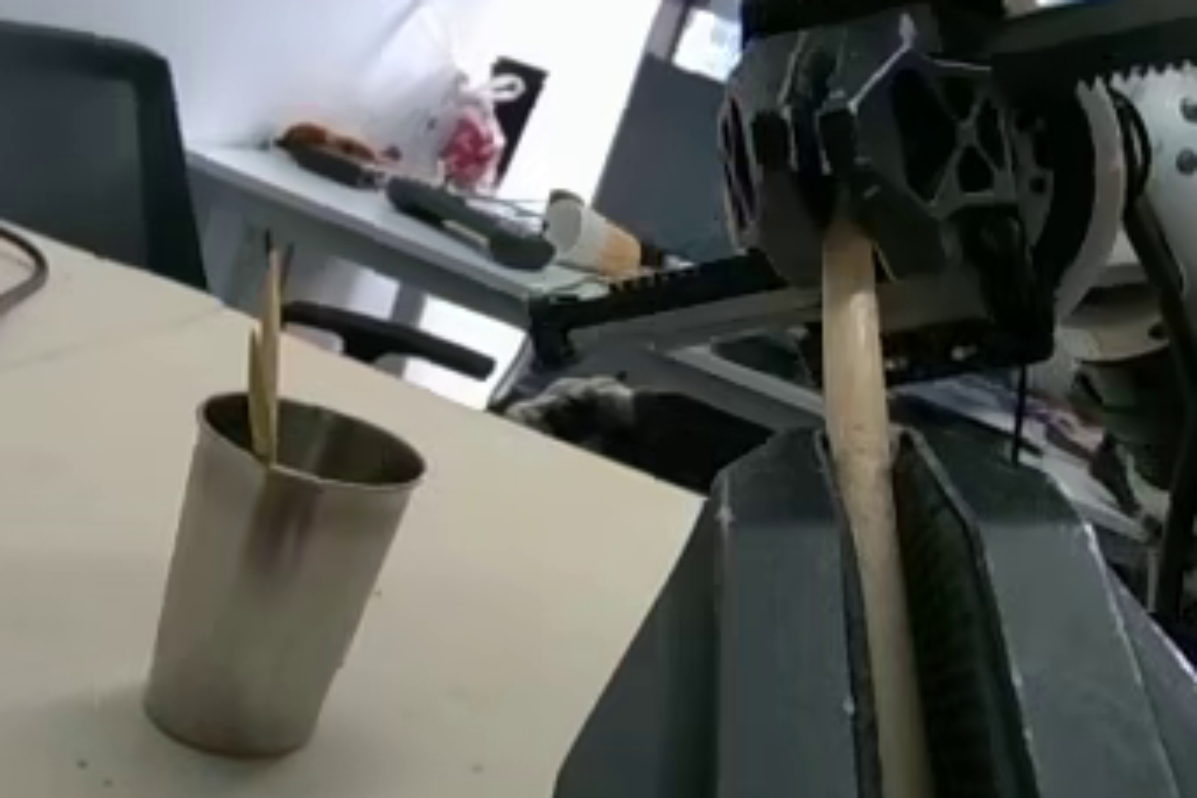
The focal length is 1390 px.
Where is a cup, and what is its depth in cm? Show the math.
Location: (281, 572)
Edges: (187, 744), (325, 407)
Size in the image = sqrt((325 - 187)^2 + (744 - 407)^2) = 364 px
Real size: about 10.2 cm
Distance from the camera = focal length * real size / size in the image = 1390 * 10.2 / 364 = 39.0 cm
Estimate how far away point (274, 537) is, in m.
0.36
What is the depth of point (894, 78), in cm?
16.9
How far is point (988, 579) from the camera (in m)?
0.07
